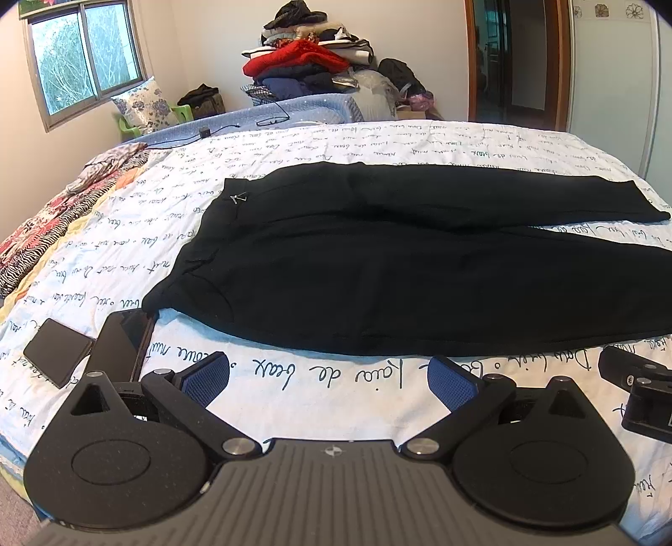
Q: How much distance separates the camera from pixel <309, 32>?
A) 1.66 metres
B) 0.92 metres
C) 0.51 metres
D) 2.99 metres
A: A)
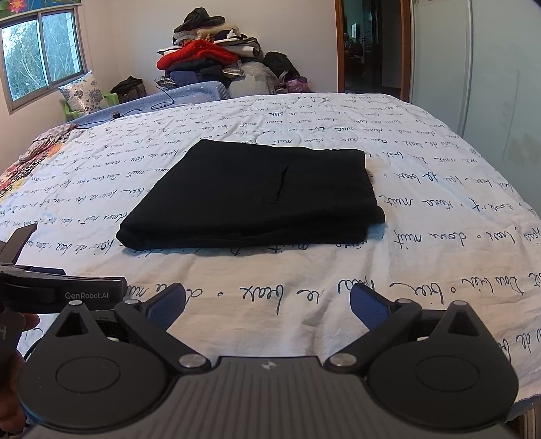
Q: How much distance separates the camera from pixel <413, 62>?
A) 1.19 metres
B) 6.22 metres
C) 2.06 metres
D) 3.58 metres
A: A)
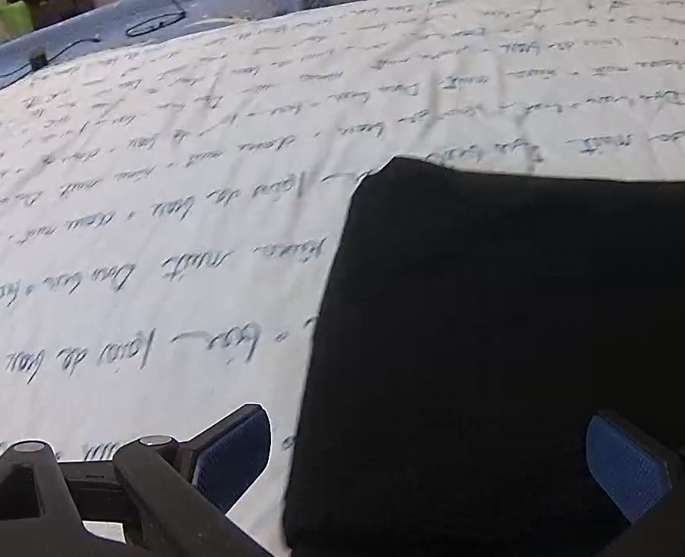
Q: How much distance separates the camera from pixel <412, 496>?
A) 0.08 metres
B) 0.18 metres
C) 0.37 metres
D) 0.04 metres
A: B)
